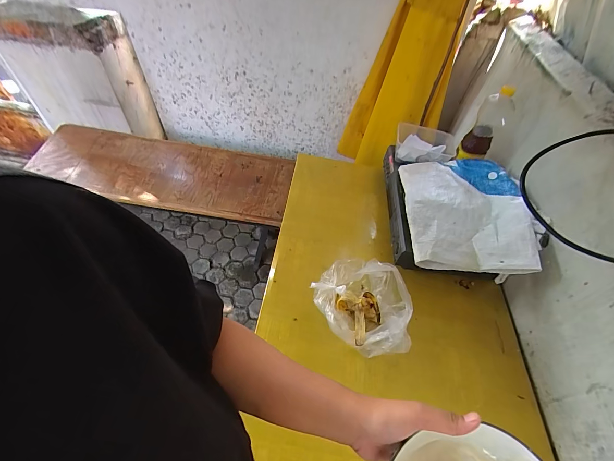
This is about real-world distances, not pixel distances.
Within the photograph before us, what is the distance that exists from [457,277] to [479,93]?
713mm

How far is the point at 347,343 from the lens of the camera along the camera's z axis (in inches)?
25.71

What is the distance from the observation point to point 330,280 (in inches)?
26.36

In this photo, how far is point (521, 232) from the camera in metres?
0.674

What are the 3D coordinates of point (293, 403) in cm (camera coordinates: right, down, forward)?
(-1.5, 19.1, 33.5)

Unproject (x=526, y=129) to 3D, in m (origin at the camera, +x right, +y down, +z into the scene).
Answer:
(0.572, -0.265, 0.789)

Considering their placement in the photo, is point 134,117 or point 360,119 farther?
point 134,117

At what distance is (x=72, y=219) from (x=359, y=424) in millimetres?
316

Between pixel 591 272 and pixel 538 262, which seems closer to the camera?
pixel 591 272

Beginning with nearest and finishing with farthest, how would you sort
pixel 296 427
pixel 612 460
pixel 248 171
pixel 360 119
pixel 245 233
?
1. pixel 296 427
2. pixel 612 460
3. pixel 360 119
4. pixel 248 171
5. pixel 245 233

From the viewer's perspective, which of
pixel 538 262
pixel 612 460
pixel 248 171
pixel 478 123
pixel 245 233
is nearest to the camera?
pixel 612 460

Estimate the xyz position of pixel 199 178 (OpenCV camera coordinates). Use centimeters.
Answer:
(-46.7, -22.7, 131.4)

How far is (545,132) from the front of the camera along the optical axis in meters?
0.738

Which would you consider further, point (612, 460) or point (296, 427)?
point (612, 460)

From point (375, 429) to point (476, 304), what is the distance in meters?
0.575

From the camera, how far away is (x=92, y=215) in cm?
21.9

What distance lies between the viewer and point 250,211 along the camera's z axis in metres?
1.231

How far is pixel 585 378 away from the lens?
1.807 ft

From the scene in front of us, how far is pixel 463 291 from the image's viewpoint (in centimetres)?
78.3

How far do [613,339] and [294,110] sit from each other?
1231mm

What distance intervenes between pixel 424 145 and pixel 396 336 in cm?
62.1

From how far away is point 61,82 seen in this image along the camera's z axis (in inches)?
51.32

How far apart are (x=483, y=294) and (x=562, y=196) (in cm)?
28.9
